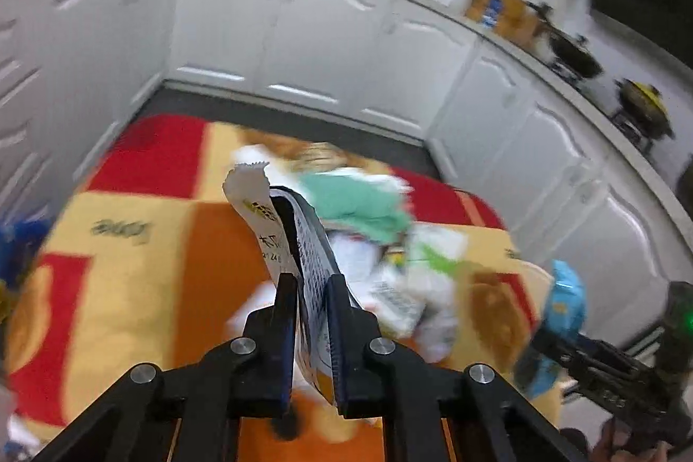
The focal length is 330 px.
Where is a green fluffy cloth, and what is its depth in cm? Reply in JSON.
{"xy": [356, 206], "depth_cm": 31.5}
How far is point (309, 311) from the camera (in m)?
0.106
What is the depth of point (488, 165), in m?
1.149
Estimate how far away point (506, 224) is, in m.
1.007
